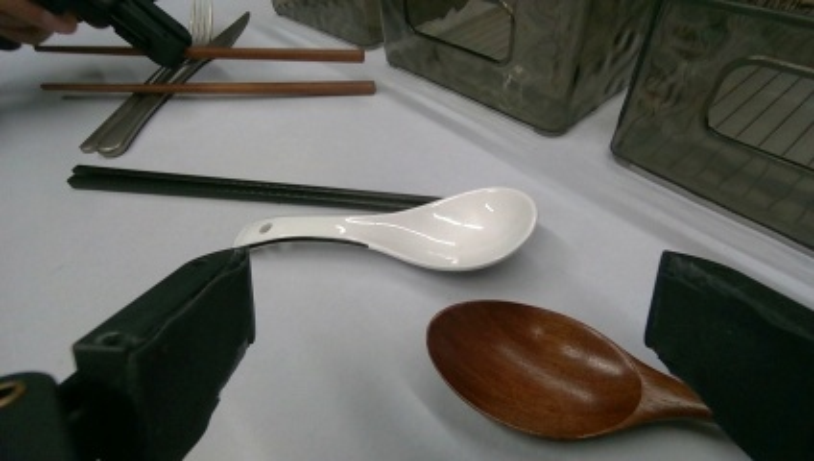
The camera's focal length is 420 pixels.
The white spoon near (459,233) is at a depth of 0.170 m.
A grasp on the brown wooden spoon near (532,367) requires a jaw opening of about 0.036 m.
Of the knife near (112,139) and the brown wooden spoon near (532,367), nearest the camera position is the brown wooden spoon.
